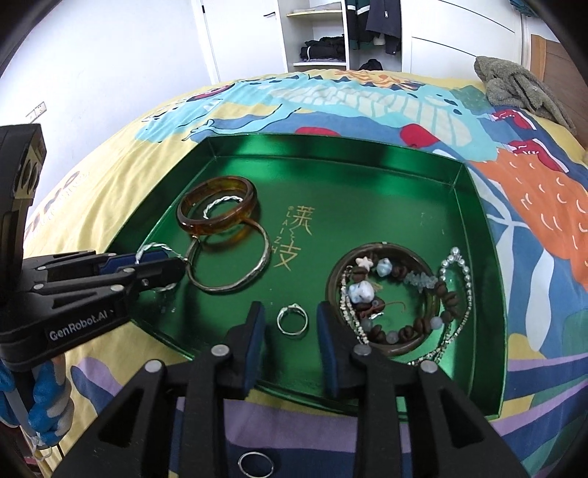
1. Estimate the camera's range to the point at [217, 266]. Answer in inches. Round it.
Roughly 7 inches
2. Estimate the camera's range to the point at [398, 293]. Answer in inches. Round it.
Roughly 5 inches
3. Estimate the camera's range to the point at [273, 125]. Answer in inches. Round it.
Roughly 12 inches
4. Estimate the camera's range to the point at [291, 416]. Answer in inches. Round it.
Roughly 4 inches
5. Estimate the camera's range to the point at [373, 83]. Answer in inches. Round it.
Roughly 19 inches
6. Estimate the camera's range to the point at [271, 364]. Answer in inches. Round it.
Roughly 5 inches
